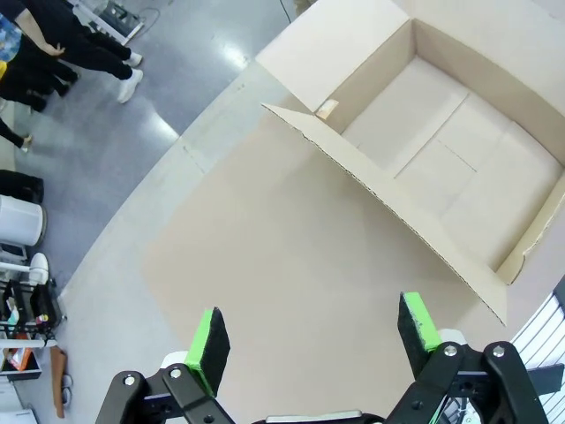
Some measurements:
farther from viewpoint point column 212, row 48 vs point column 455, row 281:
point column 212, row 48
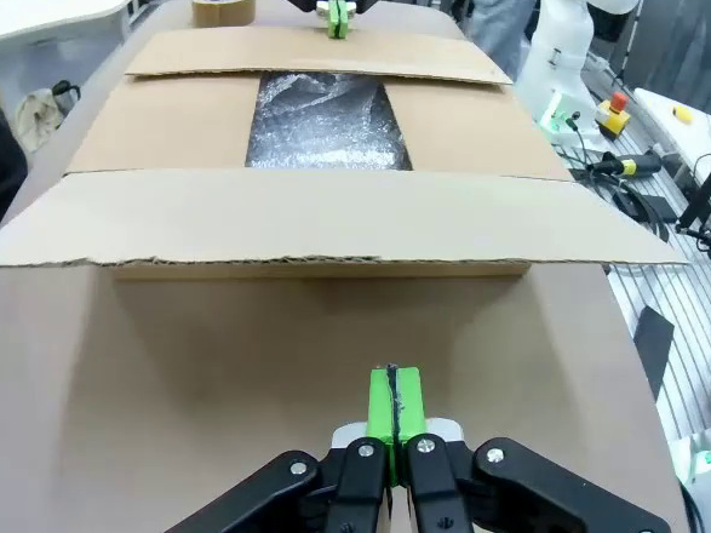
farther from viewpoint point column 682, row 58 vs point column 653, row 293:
point column 682, row 58
